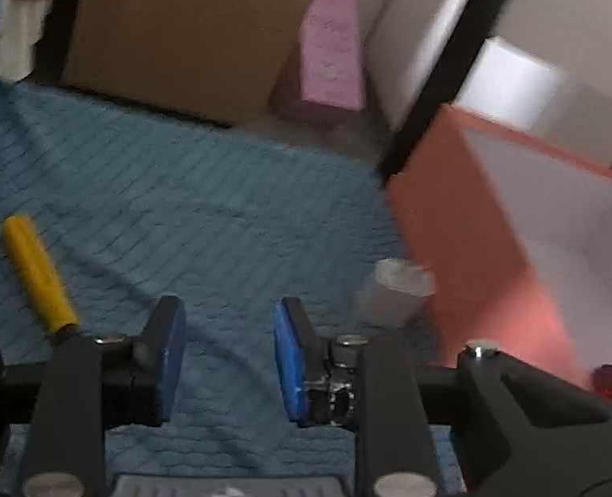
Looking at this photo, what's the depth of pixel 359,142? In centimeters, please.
150.1
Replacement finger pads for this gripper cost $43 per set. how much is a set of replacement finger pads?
A set of replacement finger pads costs $43.
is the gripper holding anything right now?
no, it's empty
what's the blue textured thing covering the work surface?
a quilted cloth
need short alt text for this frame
Open robot gripper above a tabletop workspace
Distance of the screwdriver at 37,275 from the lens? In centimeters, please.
36.6
